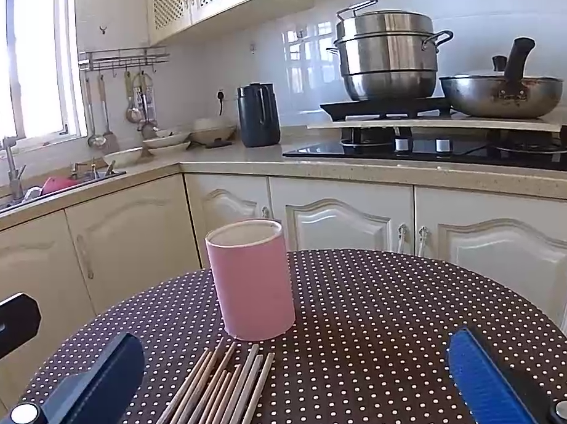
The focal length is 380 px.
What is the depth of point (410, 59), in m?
0.879
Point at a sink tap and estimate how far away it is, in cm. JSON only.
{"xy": [9, 142], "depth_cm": 109.3}
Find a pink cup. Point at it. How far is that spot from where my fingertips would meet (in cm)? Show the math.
Where the fingertips would meet: pixel (301, 330), depth ≈ 12.9 cm
Pink cup: pixel (249, 255), depth ≈ 36.3 cm
Ahead = object depth - fingertip depth = 36.3 - 12.9 = 23.4 cm
Right of the fingertips ≈ -4.8 cm
Down from the fingertips ≈ -0.7 cm
Straight-line distance = sqrt(ahead^2 + right^2 + down^2) = sqrt(23.4^2 + (-4.8)^2 + (-0.7)^2) = 23.9 cm
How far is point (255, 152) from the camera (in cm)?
121.8
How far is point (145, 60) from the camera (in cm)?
160.4
